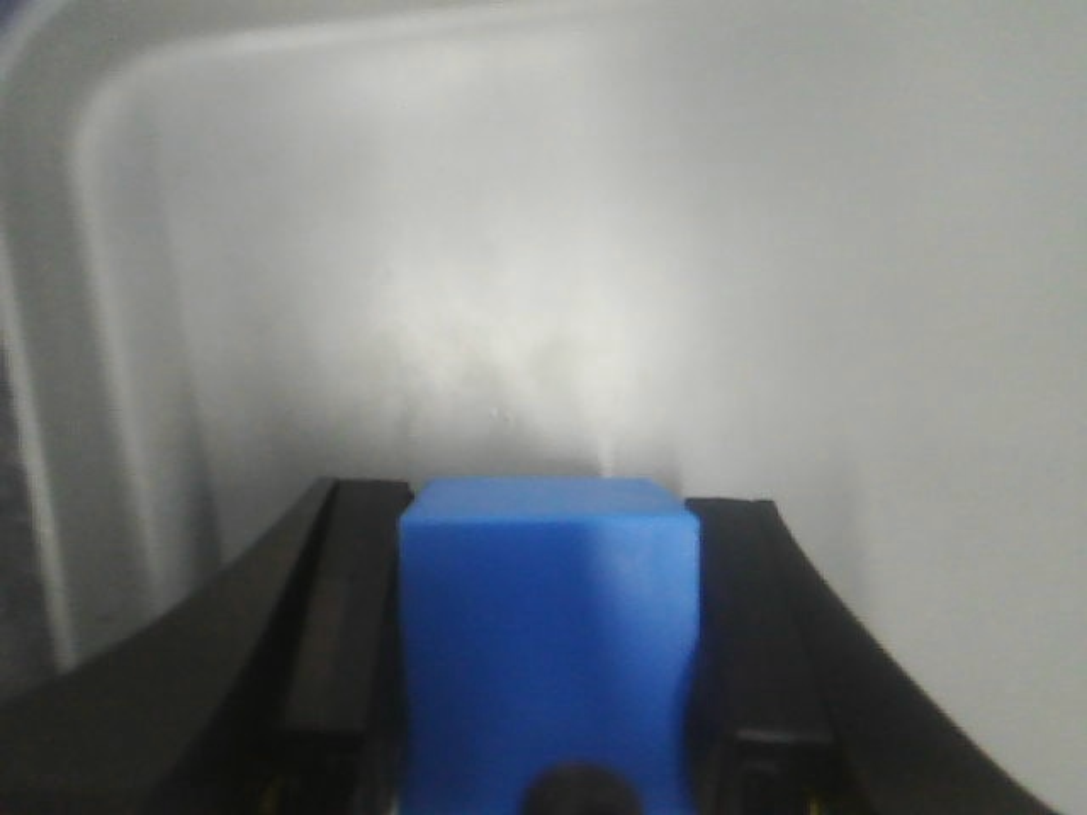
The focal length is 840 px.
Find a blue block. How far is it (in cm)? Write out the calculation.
Position in the image: (549, 590)
Endpoints: (405, 646), (695, 646)
Apparent size = 695 - 405 = 290 px
Physical size ~ 3.2 cm
Depth = focal length * physical size / apparent size = 840 * 3.2 / 290 = 9.3 cm
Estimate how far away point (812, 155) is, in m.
0.155
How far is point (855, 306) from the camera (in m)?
0.156
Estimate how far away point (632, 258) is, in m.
0.153
